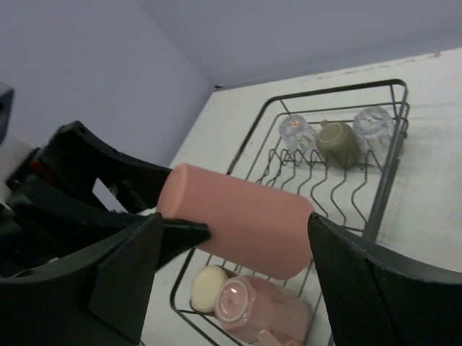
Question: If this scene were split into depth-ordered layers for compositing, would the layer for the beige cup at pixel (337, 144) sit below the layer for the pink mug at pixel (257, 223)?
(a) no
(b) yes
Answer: (b)

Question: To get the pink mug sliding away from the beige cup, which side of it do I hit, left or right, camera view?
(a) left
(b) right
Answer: (b)

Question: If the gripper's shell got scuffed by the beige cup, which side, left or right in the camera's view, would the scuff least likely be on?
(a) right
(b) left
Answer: (b)

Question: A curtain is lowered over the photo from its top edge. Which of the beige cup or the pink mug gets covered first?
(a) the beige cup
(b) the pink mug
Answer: (a)

